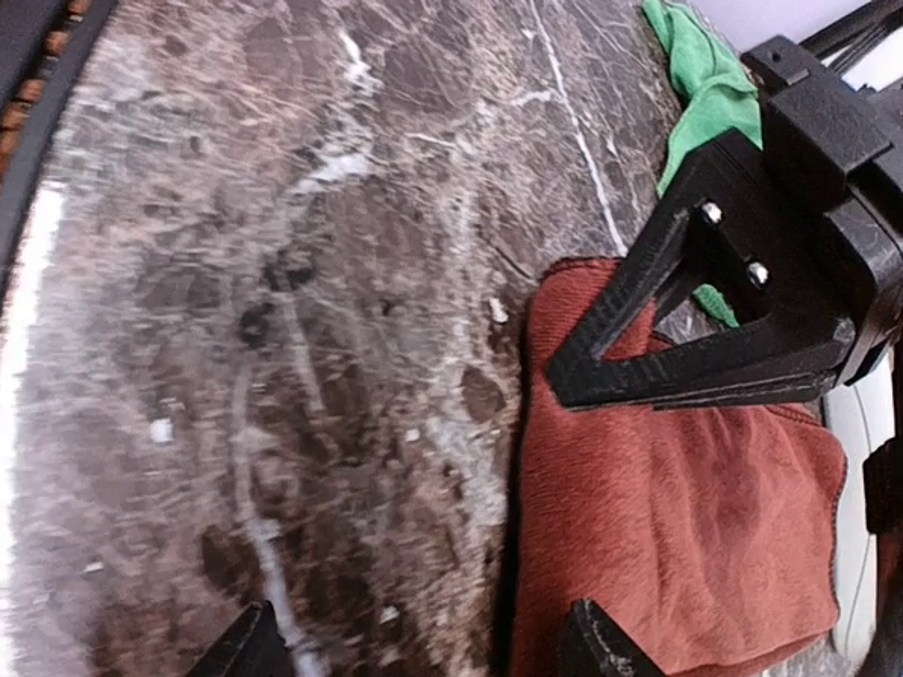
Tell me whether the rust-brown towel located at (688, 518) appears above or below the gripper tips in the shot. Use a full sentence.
In the shot, the rust-brown towel located at (688, 518) is above the gripper tips.
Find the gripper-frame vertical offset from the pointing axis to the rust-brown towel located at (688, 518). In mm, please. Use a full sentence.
For the arm to point straight at the rust-brown towel located at (688, 518), its up/down shift in the gripper's own frame is 34 millimeters down.
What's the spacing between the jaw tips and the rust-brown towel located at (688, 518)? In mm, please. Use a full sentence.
The distance separating the rust-brown towel located at (688, 518) from the fingertips is 120 millimeters.
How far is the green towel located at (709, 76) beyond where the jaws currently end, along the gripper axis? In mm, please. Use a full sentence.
Looking down the gripper's axis, the fingertips are behind the green towel located at (709, 76) by 287 millimeters.
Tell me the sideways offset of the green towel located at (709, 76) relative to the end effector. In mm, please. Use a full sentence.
To line the gripper up with the green towel located at (709, 76), it needs to move 202 millimeters to the right.
